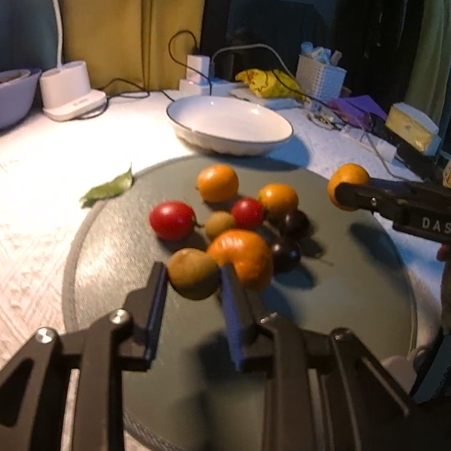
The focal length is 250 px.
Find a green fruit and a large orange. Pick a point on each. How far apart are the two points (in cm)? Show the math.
Green fruit: at (194, 274), depth ~ 10.9 cm
Large orange: at (241, 248), depth ~ 13.9 cm
Difference in the image plane ~ 2.8 cm
Depth difference = 13.9 - 10.9 = 3.0 cm
Straight-line distance = sqrt(difference in the image plane**2 + depth difference**2) = sqrt(2.8**2 + 3.0**2) = 4.1 cm
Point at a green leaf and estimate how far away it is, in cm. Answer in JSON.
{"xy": [122, 183], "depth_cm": 22.9}
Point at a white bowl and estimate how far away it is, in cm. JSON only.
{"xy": [217, 124], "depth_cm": 34.6}
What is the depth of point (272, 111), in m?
0.354
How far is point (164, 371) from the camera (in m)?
0.116
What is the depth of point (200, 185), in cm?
20.9
